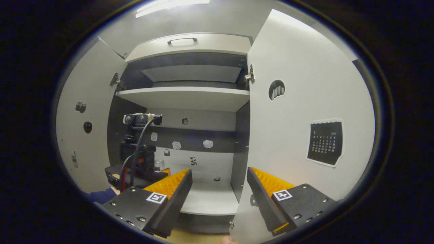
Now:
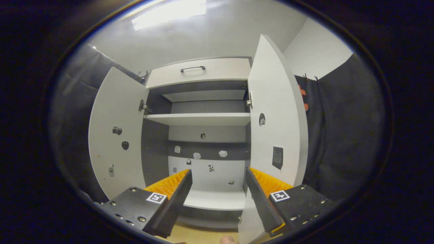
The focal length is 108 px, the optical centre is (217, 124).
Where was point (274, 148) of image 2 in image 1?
[315, 127]
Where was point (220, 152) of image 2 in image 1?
[205, 142]
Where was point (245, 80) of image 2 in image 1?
[244, 55]
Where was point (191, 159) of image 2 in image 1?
[170, 149]
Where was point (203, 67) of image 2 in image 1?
[195, 39]
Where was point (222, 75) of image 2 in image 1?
[217, 46]
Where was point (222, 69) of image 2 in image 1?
[217, 42]
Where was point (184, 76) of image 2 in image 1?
[171, 47]
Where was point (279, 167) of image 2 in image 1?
[330, 159]
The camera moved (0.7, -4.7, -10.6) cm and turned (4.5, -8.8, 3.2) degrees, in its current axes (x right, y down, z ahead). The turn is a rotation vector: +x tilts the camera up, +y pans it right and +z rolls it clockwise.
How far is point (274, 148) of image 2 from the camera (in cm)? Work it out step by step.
Match in image 1: (315, 127)
Lens distortion: too large to triangulate
Depth by eye ≈ 17.0 cm
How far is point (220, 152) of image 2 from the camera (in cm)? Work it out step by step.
Match in image 1: (205, 142)
Lens distortion: too large to triangulate
Depth by eye ≈ 64.8 cm
